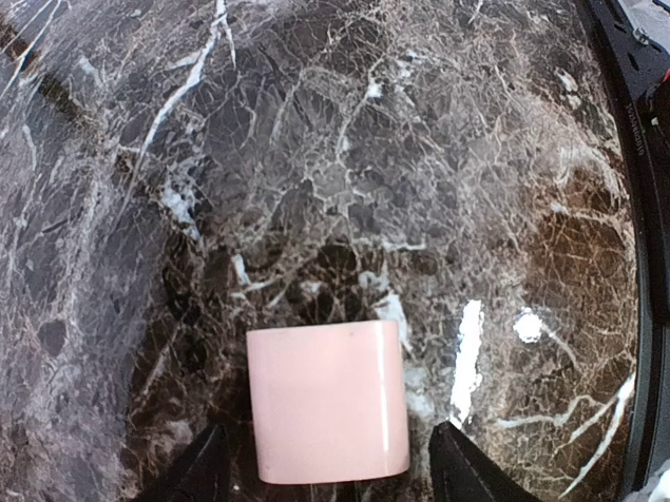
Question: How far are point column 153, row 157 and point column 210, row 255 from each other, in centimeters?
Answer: 5 cm.

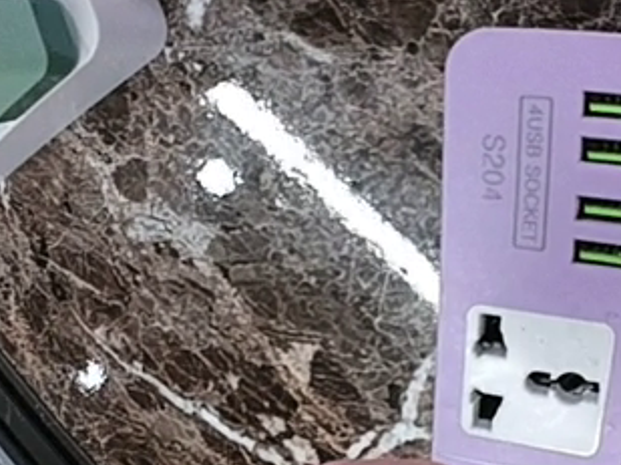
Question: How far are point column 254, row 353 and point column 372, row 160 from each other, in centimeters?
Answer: 8 cm.

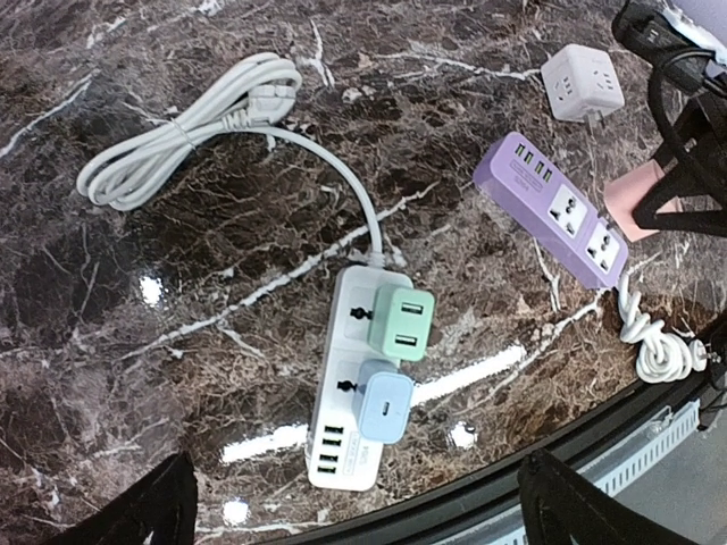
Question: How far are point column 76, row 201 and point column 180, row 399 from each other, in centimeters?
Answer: 18 cm.

